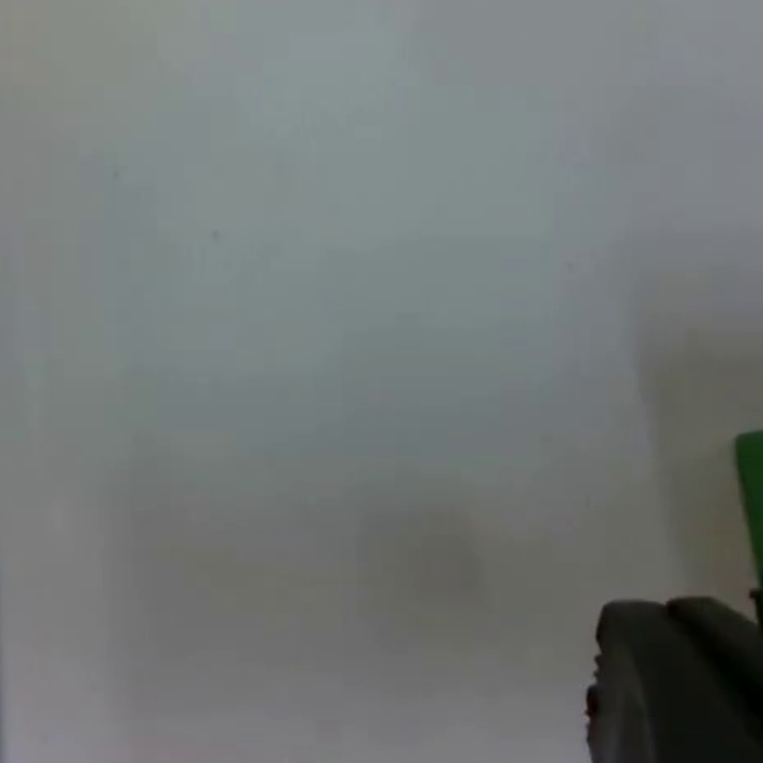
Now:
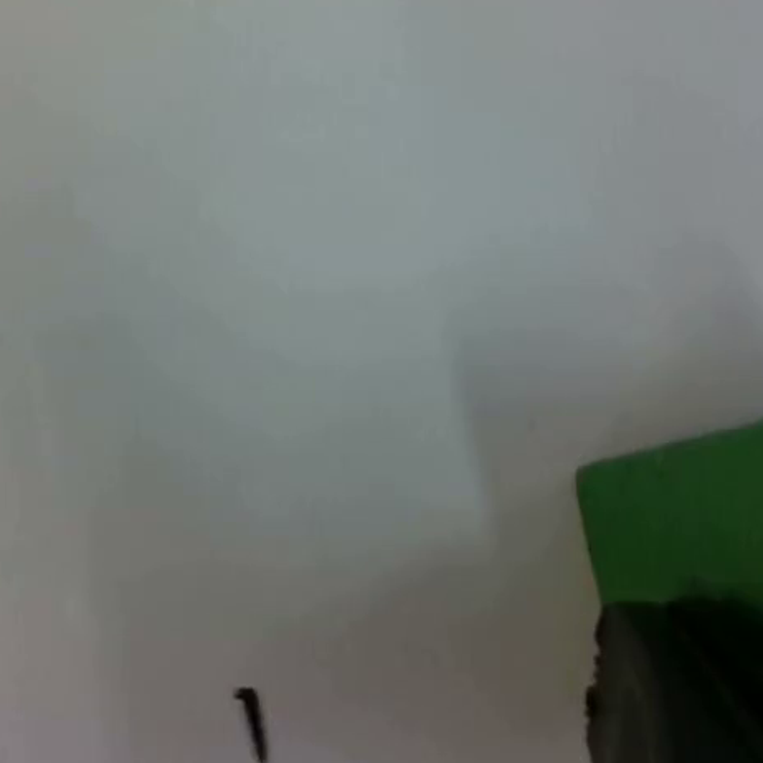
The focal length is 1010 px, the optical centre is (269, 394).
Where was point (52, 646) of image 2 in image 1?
[603, 530]
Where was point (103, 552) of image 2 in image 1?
[645, 459]
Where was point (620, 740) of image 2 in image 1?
on the gripper
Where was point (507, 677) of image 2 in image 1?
out of view
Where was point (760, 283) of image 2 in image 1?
out of view
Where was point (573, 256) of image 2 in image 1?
out of view
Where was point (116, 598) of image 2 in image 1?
[653, 499]
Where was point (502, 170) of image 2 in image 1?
out of view
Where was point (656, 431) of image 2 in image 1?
out of view
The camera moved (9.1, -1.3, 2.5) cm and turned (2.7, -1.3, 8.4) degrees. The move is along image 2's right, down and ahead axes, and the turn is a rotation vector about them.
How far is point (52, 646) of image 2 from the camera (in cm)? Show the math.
Match in image 1: (603, 530)
Lens distortion: small
With the camera's turn undone = (603, 530) rotated by (-2.7, 1.3, -8.4) degrees = (651, 527)
Shift in x = 651 - 52 = 599 px
Pixels from centre = 651 - 269 = 382 px
Depth = (focal length · move right - pixels from centre · move ahead) / shift = (1010 · 9.1 - 382 · 2.5) / 599 = (9191 - 955) / 599 = 8236 / 599 = 13.7 cm
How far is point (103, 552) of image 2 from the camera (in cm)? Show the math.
Match in image 1: (645, 459)
Lens distortion: small
With the camera's turn undone = (645, 459) rotated by (-2.7, 1.3, -8.4) degrees = (681, 449)
Shift in x = 681 - 103 = 578 px
Pixels from centre = 681 - 269 = 412 px
Depth = (focal length · move right - pixels from centre · move ahead) / shift = (1010 · 9.1 - 412 · 2.5) / 578 = (9191 - 1030) / 578 = 8161 / 578 = 14.1 cm
